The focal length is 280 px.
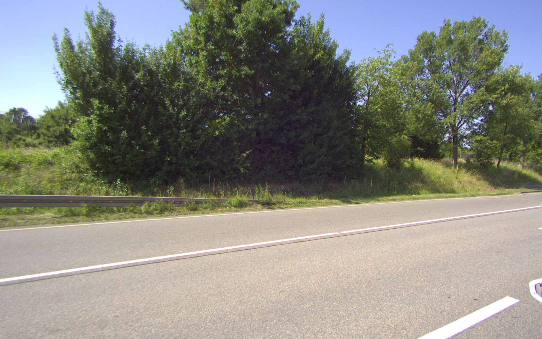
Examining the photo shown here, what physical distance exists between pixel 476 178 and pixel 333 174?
1646cm

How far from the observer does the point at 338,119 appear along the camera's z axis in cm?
1777

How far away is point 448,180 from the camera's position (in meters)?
23.9

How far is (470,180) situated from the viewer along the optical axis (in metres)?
26.3

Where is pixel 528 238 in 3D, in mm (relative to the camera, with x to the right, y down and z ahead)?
(5863, 1506, 6303)

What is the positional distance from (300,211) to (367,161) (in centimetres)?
1428

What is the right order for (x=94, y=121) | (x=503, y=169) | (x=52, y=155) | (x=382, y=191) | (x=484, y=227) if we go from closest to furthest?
(x=484, y=227) < (x=94, y=121) < (x=52, y=155) < (x=382, y=191) < (x=503, y=169)

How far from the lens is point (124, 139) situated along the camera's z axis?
1156cm

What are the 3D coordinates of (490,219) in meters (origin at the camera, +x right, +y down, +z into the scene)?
(6.88, 1.50, 8.69)

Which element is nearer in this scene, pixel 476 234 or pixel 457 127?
pixel 476 234

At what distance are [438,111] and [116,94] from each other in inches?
1345

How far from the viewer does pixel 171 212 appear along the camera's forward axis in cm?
894

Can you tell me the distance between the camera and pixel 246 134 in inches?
578

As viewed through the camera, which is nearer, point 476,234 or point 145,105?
point 476,234

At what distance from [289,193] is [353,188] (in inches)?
205

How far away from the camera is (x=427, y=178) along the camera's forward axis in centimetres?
2264

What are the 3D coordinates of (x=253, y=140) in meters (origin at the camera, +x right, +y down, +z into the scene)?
(-0.98, -1.56, 15.64)

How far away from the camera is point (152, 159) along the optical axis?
490 inches

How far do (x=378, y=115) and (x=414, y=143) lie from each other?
23.4 m

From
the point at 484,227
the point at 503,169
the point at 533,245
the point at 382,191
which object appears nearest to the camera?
the point at 533,245

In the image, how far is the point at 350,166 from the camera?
63.2 feet

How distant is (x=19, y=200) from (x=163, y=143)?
599 cm

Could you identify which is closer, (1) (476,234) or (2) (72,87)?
(1) (476,234)
